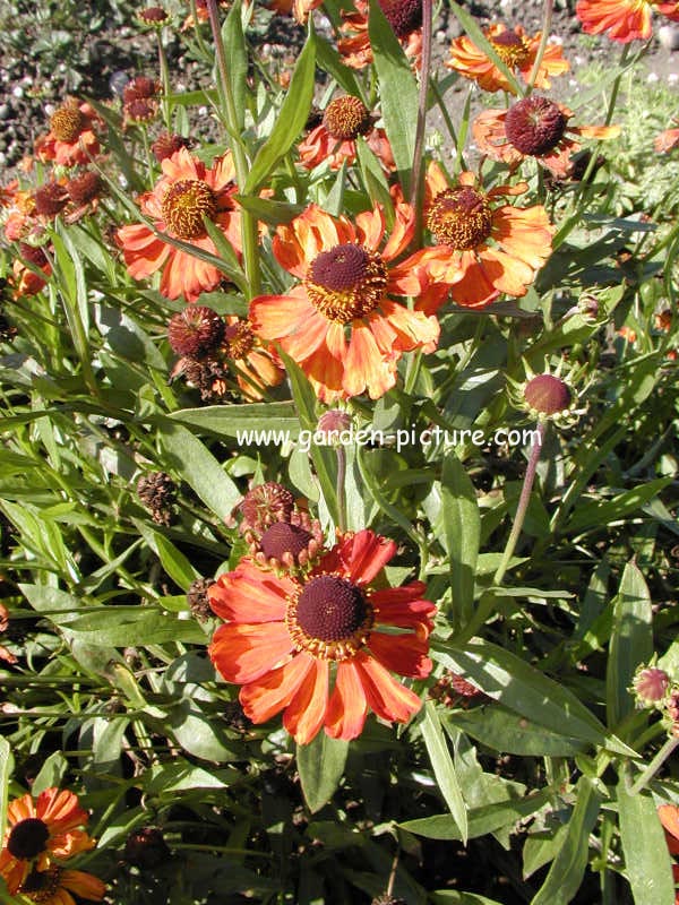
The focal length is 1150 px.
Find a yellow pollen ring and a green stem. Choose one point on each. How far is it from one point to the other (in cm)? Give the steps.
Yellow pollen ring: at (323, 645), depth ≈ 27.8 cm
Green stem: at (522, 505), depth ≈ 27.5 cm
Offset across the image ≈ 5.9 cm
Depth offset = 27.8 − 27.5 = 0.3 cm
Distance = √(offset across the image² + depth offset²) = √(5.9² + 0.3²) = 5.9 cm
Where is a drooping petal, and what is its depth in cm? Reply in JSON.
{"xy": [308, 704], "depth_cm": 27.8}
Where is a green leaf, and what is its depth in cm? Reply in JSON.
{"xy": [460, 536], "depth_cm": 30.5}
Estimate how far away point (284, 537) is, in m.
0.280
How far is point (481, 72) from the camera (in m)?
0.376
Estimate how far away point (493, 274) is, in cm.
31.2
